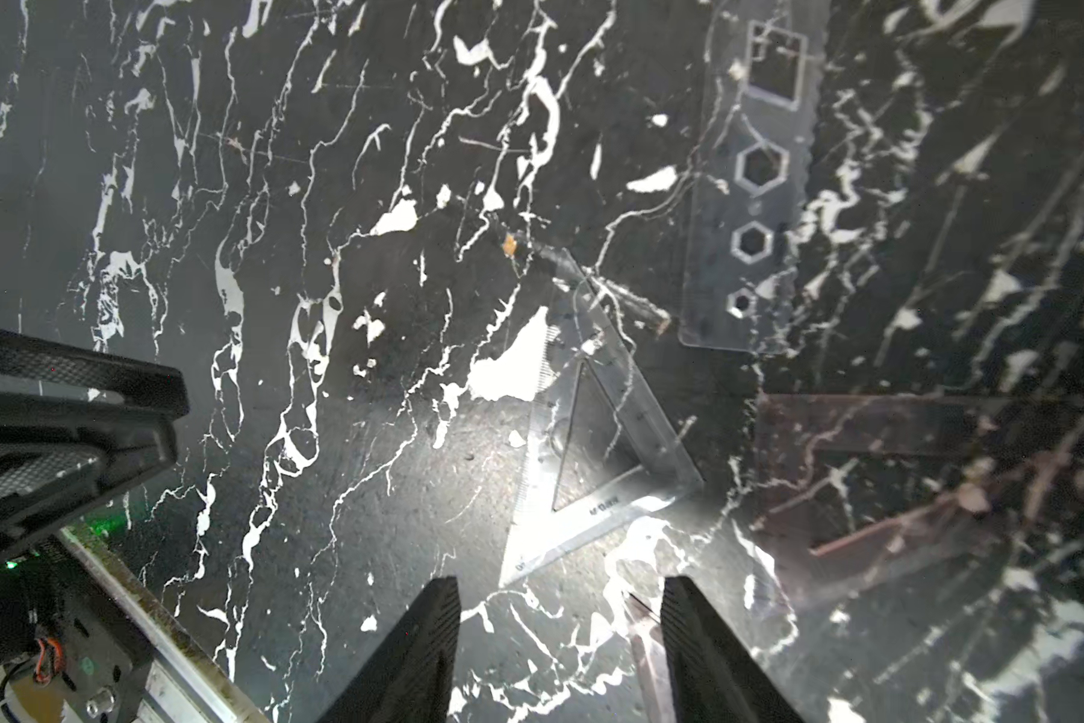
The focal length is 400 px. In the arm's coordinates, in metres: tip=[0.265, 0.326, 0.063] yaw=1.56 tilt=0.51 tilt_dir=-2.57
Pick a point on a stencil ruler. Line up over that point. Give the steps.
Stencil ruler: at (607, 470)
Where the gripper would land: (607, 512)
Gap right in the image ≈ 0.001 m
Gap up in the image ≈ 0.014 m
Image right, in the arm's axes = (cos(yaw), sin(yaw)) = (cos(1.56), sin(1.56)) = (0.011, 1.000)
Image up, in the arm's axes = (-sin(yaw), cos(yaw)) = (-1.000, 0.011)
Move = gap right · image right + gap up · image up = 0.001 · (0.011, 1.000) + 0.014 · (-1.000, 0.011) = (-0.014, 0.001) m
Goal = tip + move = (0.265, 0.326) + (-0.014, 0.001) = (0.251, 0.327) m
Distance to move = √((-0.014)² + 0.001²) = 0.014 m
Lined up to begin with (within 0.02 m)? 0.014 < 0.02, so yes
